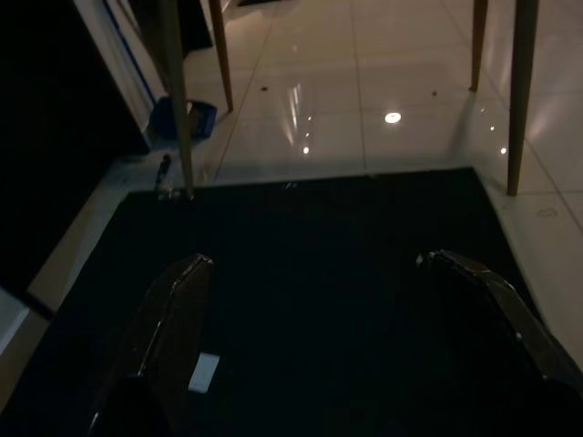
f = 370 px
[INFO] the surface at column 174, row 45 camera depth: 972 mm
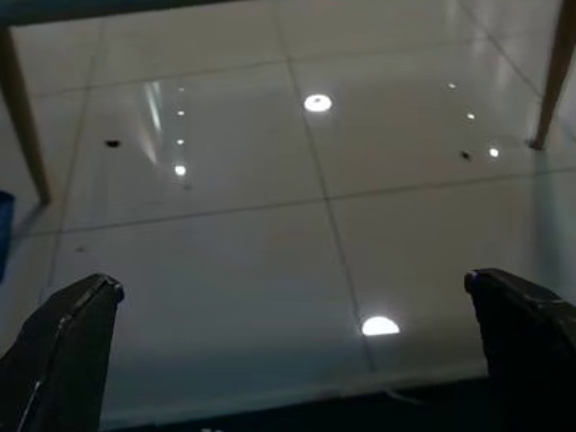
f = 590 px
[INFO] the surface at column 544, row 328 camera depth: 87 mm
